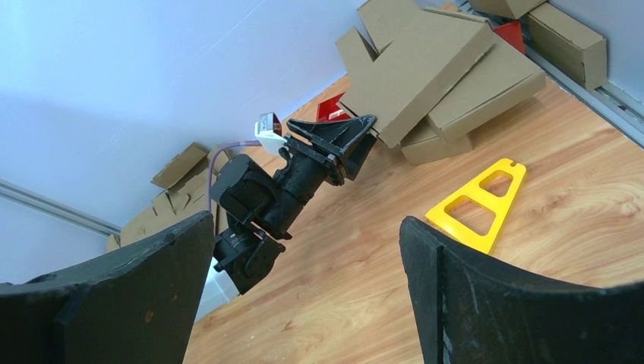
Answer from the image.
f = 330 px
the box located at (425, 65) L/R of the gripper = right
the box located at (425, 65) forward distance from tips along the tool axis (centimeters) = 32.7
